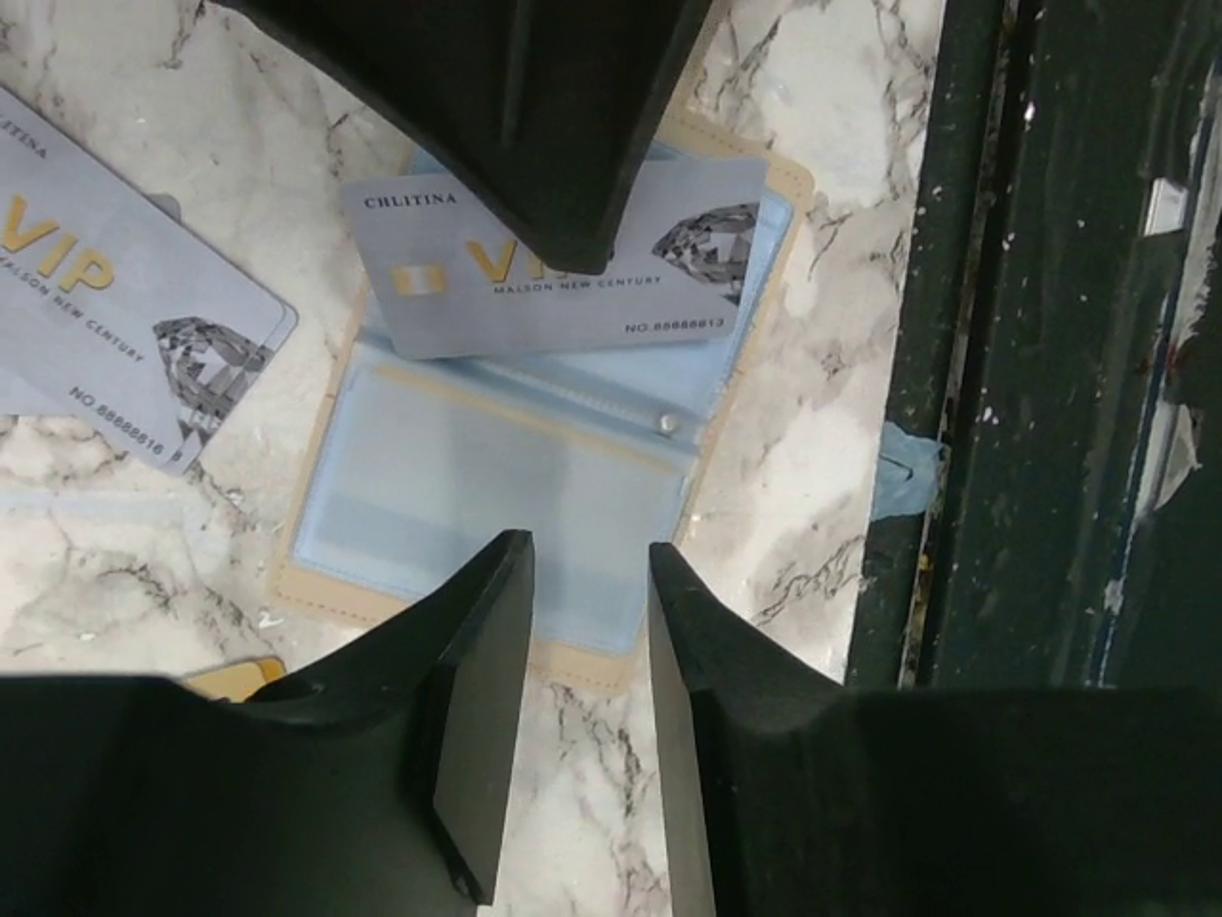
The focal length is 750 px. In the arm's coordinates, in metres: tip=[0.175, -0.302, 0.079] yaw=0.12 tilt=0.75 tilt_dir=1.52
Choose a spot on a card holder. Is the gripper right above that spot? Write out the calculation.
Card holder: pixel (569, 447)
Spot straight below the gripper: (558, 503)
Error right in the image ≈ 0.003 m
Error up in the image ≈ 0.016 m
Image right, in the arm's axes = (cos(yaw), sin(yaw)) = (cos(0.12), sin(0.12)) = (0.993, 0.120)
Image up, in the arm's axes = (-sin(yaw), cos(yaw)) = (-0.120, 0.993)
Move = error right × image right + error up × image up = 0.003 × (0.993, 0.120) + 0.016 × (-0.120, 0.993) = (0.001, 0.016) m
Goal = tip + move = (0.175, -0.302) + (0.001, 0.016) = (0.176, -0.286) m
Length of the move = √(0.001² + 0.016²) = 0.016 m
Lined up (within 0.02 m)? 0.016 < 0.02, so yes
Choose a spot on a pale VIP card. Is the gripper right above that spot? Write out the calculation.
Pale VIP card: pixel (138, 329)
Spot straight below the gripper: (558, 503)
Error right in the image ≈ -0.105 m
Error up in the image ≈ 0.048 m
Image right, in the arm's axes = (cos(yaw), sin(yaw)) = (cos(0.12), sin(0.12)) = (0.993, 0.120)
Image up, in the arm's axes = (-sin(yaw), cos(yaw)) = (-0.120, 0.993)
Move = error right × image right + error up × image up = -0.105 × (0.993, 0.120) + 0.048 × (-0.120, 0.993) = (-0.110, 0.035) m
Goal = tip + move = (0.175, -0.302) + (-0.110, 0.035) = (0.065, -0.267) m
Length of the move = √((-0.110)² + 0.035²) = 0.115 m
Lined up (within 0.02 m)? 0.115 ≥ 0.02, so no
